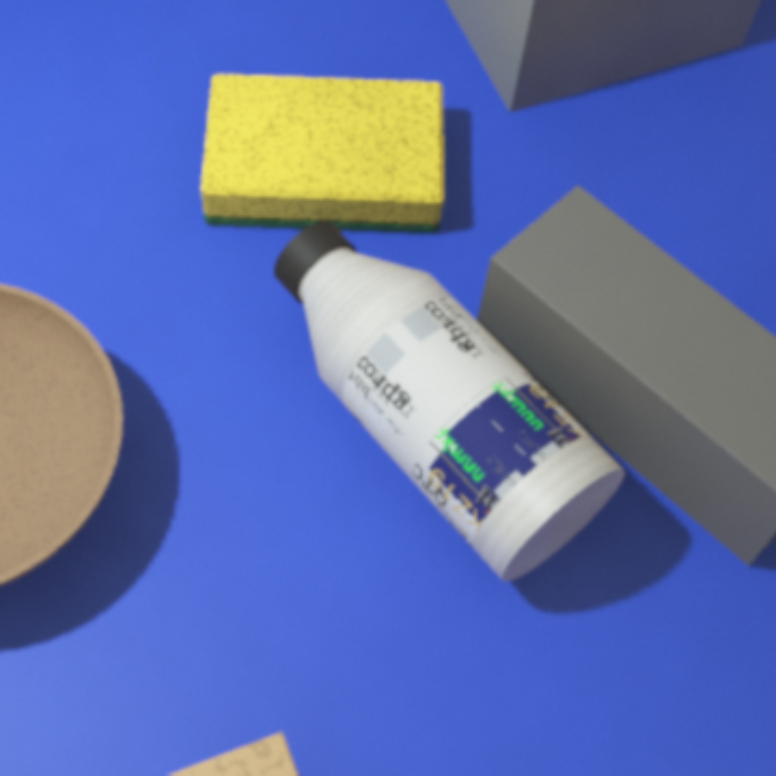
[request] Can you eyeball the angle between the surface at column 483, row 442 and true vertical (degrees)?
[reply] 66 degrees
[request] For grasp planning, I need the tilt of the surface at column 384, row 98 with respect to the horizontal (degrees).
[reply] 0 degrees
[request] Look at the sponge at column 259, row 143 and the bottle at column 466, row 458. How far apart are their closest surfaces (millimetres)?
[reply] 20 mm
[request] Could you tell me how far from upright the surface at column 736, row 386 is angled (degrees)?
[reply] 90 degrees
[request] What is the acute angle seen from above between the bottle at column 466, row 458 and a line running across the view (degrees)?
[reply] 50 degrees
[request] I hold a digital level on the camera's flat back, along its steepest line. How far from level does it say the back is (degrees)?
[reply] 29 degrees
